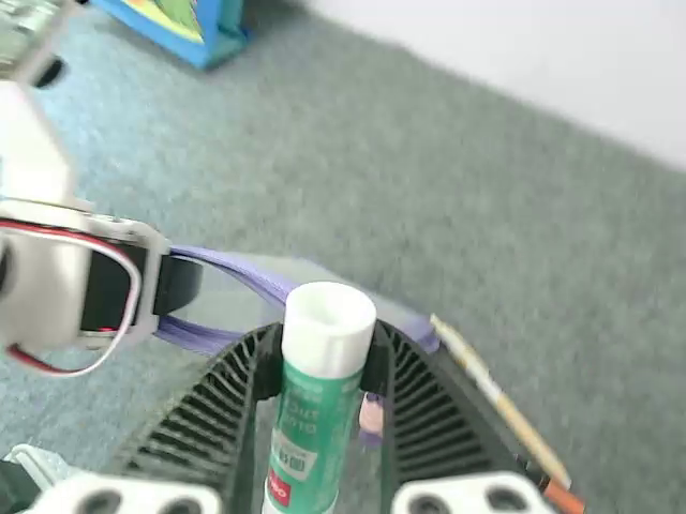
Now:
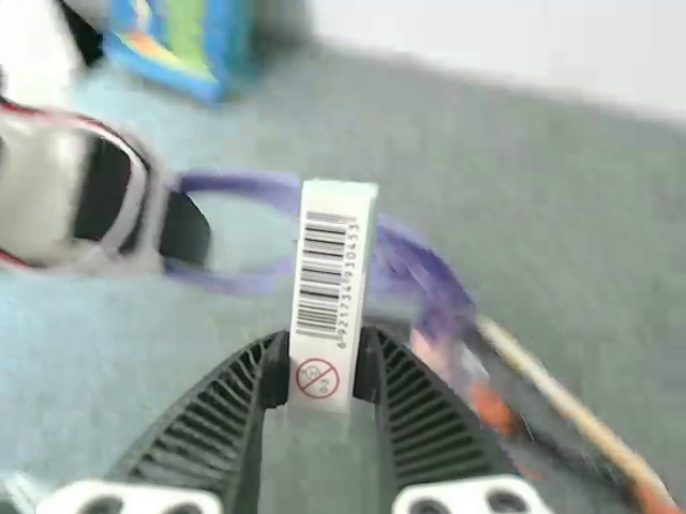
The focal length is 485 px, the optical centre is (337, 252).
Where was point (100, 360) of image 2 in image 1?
hidden
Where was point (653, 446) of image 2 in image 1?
[566, 444]
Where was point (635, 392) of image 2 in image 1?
[558, 396]
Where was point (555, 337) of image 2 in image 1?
[499, 342]
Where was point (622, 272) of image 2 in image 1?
[564, 288]
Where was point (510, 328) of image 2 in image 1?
[462, 330]
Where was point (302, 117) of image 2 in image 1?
[289, 97]
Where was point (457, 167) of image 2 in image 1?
[432, 169]
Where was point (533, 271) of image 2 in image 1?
[488, 279]
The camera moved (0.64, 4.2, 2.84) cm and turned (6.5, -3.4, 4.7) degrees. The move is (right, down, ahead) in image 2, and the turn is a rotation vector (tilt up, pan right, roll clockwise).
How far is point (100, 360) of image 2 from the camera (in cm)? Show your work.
Match in image 1: hidden, so can't triangulate
Depth by eye ≈ 38.3 cm
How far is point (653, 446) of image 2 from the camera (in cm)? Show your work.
Match in image 1: (566, 444)
Lens distortion: small
With the camera's turn undone = (566, 444) rotated by (-6.5, 3.4, -4.7) degrees = (634, 496)
Parallax in y = 496 - 446 = 50 px
Pixels from centre = 496 - 252 = 244 px
Depth = (focal length · move down - pixels from centre · move ahead) / parallax = (485 · 4.2 - 244 · 2.84) / 50 = (2037 - 692.96) / 50 = 1344.04 / 50 = 26.9 cm
